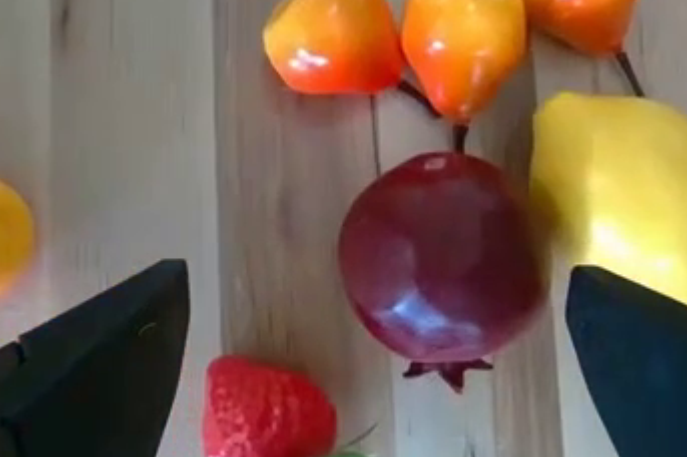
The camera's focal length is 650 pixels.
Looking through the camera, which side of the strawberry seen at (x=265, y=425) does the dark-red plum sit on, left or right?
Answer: Right
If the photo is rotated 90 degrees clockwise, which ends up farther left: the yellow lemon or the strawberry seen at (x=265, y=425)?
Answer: The strawberry
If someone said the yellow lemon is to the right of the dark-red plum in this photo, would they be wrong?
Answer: No
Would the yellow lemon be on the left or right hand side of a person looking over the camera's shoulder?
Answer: Right
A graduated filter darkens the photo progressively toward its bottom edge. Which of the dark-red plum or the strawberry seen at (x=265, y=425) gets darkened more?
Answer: The strawberry
